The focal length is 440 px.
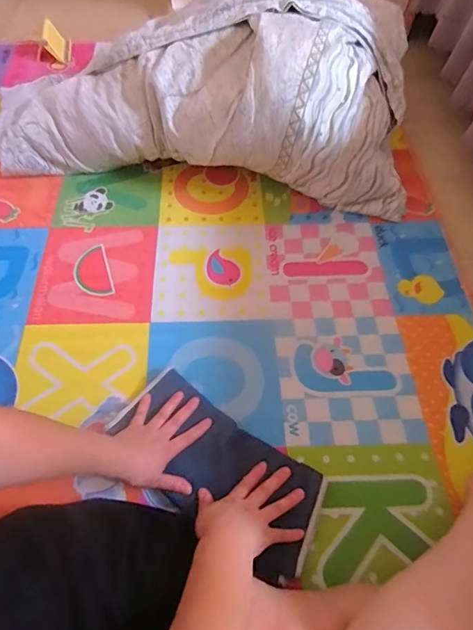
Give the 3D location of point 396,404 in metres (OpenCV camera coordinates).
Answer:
(0.250, 0.139, 0.694)

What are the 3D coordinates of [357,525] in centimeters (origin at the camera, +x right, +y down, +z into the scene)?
(16.5, 28.6, 61.0)

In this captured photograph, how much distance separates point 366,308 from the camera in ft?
2.553

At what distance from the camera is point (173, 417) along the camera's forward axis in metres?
0.662

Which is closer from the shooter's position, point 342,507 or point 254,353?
point 342,507

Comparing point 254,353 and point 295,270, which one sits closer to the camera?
point 254,353

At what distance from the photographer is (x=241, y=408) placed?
68.8 centimetres

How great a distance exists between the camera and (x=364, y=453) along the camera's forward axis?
2.157 feet

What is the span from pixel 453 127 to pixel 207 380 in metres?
0.955

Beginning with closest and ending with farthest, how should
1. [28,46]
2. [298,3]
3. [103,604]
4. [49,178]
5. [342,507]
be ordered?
[103,604] → [342,507] → [298,3] → [49,178] → [28,46]

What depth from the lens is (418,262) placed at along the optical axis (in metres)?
0.832

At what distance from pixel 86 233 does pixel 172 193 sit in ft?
0.638

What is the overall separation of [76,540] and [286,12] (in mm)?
903

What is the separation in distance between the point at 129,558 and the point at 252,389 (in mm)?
284

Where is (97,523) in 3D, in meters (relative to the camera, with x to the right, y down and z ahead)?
(-0.177, 0.266, 0.564)

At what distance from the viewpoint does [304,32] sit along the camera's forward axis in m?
0.727

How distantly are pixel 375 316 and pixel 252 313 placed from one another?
0.217 m

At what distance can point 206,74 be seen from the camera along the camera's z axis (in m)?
0.785

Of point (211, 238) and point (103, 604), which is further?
point (211, 238)

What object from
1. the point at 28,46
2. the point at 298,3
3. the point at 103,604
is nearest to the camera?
the point at 103,604

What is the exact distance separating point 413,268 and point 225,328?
1.228ft

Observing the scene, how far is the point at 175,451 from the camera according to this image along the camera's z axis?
639 mm

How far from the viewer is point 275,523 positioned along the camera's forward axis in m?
0.582
